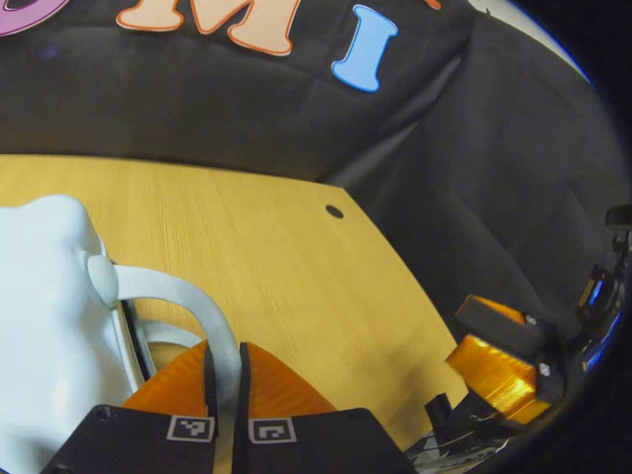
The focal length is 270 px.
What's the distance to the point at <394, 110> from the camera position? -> 73.9 cm
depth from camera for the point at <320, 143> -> 69.8 cm
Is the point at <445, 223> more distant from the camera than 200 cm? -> no
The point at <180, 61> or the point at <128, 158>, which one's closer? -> the point at <180, 61>
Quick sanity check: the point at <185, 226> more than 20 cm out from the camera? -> yes
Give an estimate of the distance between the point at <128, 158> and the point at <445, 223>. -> 94.3 cm
